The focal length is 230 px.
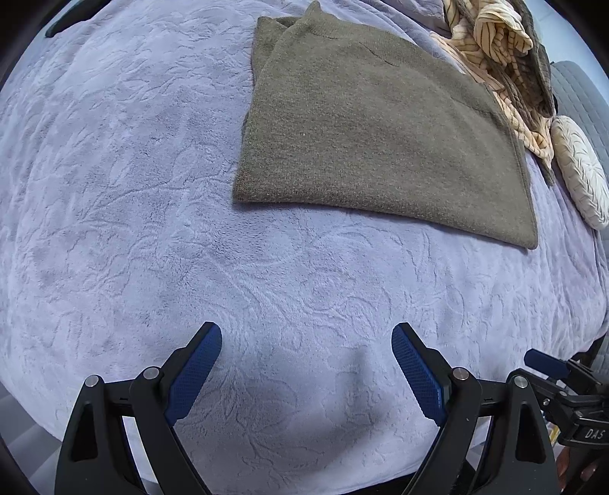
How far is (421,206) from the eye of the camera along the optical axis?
0.160m

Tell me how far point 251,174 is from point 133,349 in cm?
12.9

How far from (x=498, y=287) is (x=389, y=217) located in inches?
6.43

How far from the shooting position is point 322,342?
0.459 feet

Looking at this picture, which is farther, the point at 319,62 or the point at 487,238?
the point at 487,238

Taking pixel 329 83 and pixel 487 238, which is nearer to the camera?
pixel 329 83

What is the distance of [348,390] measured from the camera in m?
0.139

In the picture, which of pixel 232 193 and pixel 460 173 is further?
pixel 460 173

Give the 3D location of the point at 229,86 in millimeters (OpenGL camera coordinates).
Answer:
(-63, 143, -148)

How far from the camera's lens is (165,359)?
11.2cm

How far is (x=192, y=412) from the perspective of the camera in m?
0.111

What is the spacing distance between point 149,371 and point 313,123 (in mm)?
162

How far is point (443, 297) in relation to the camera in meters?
0.170

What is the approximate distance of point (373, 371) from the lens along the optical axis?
0.146m

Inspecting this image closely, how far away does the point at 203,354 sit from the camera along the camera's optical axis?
0.304 feet

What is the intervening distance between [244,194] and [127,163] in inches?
3.71

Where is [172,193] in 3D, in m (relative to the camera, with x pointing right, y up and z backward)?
(-0.085, 0.042, -0.129)

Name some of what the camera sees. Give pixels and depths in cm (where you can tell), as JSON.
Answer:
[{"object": "embossed lavender plush blanket", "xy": [113, 190], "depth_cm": 11.6}, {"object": "round pleated white cushion", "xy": [582, 171]}, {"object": "olive-brown knitted garment", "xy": [380, 140], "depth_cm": 15.2}]
